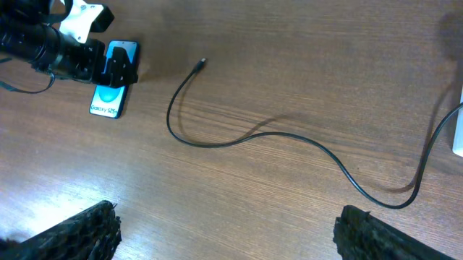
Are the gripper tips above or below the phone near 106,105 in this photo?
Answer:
Below
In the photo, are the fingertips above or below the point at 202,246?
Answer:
Above
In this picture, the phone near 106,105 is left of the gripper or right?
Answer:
Left
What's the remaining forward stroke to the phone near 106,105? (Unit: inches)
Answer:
14.1 in
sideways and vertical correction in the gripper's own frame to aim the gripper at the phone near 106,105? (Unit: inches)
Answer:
Left: 9.5 in, down: 3.0 in
